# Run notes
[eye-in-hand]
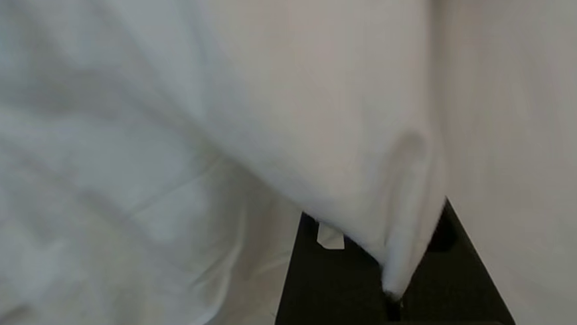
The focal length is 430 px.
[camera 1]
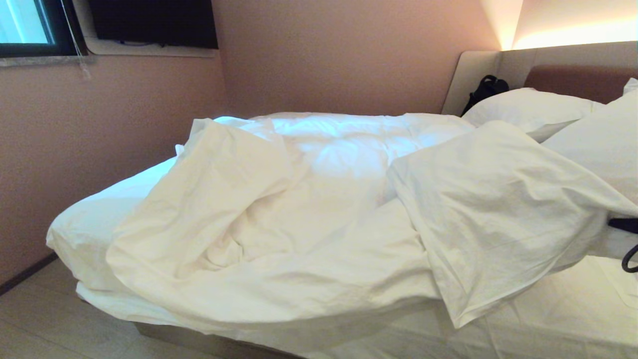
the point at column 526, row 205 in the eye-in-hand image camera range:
262 millimetres
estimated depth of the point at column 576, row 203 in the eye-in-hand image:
249 millimetres
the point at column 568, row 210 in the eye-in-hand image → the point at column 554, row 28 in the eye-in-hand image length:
122 millimetres
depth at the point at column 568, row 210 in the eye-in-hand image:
251 millimetres
